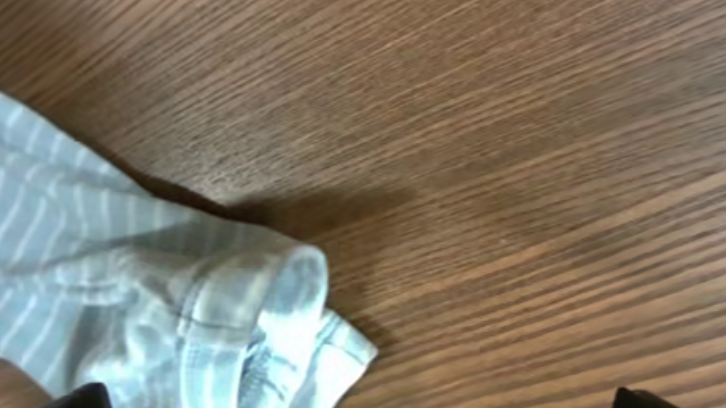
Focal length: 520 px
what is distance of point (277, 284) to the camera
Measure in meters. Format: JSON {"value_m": 0.170}
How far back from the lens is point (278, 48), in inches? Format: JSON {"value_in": 6.6}
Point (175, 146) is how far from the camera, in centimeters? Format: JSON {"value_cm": 18.6}
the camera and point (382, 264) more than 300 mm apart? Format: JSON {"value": false}
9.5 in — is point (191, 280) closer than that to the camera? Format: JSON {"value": true}
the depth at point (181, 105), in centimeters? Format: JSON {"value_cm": 18.1}
